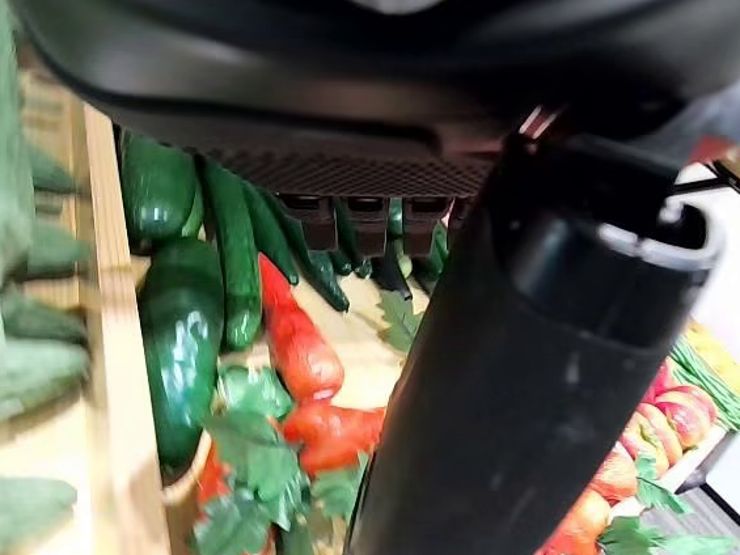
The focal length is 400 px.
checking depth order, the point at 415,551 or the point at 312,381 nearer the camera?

The point at 415,551.

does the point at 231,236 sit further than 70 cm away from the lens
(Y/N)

N.

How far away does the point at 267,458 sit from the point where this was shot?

About 20.8 cm.

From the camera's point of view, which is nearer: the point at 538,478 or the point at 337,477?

The point at 538,478.

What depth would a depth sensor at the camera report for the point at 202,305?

About 28.1 cm.

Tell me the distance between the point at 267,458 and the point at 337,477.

About 3.9 cm.

